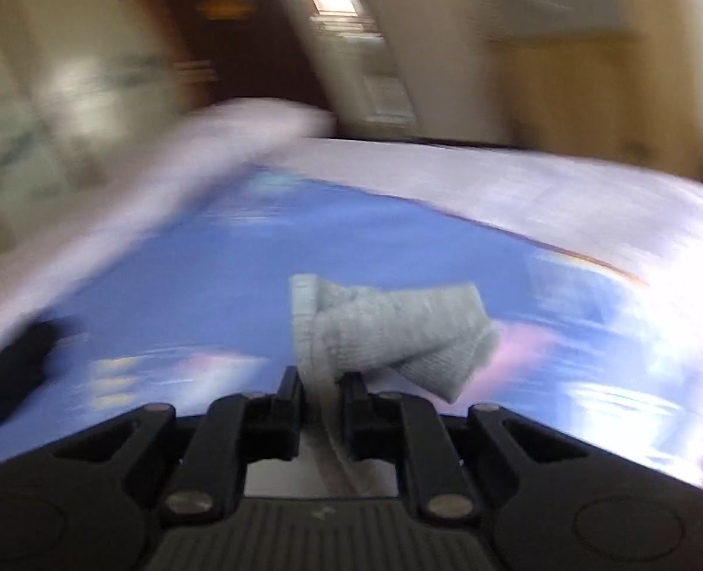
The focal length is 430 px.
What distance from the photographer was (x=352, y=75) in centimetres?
252.6

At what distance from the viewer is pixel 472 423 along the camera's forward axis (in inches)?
3.37

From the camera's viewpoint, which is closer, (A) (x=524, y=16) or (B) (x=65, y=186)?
(A) (x=524, y=16)

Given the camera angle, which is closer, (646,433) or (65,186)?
(646,433)

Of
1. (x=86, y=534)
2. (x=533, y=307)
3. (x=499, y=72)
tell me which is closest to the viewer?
(x=86, y=534)

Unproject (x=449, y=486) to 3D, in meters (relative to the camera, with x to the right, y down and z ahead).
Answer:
(0.016, 0.032, 0.063)

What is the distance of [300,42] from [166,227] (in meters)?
1.931

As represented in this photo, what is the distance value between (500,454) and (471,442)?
0.013 metres

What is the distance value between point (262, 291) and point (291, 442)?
410mm

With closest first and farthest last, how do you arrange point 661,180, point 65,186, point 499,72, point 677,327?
point 677,327 < point 661,180 < point 499,72 < point 65,186

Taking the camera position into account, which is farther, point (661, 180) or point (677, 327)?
point (661, 180)

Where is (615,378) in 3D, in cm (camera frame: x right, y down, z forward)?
(15.4, 5.4, 22.1)

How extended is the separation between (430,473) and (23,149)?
241.1 cm

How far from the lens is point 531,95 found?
94.2 centimetres

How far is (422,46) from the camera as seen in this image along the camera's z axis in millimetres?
1587

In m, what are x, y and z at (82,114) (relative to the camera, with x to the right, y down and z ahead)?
(-1.332, -0.856, 1.790)

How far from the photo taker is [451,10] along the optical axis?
133.5 cm

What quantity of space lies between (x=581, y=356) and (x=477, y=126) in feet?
5.177

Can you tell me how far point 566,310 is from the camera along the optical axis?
28.0 centimetres

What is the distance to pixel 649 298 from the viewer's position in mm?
254

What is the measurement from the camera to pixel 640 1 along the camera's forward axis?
1.863 ft

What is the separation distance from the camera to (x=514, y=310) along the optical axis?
0.302 m

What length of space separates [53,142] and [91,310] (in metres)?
1.645
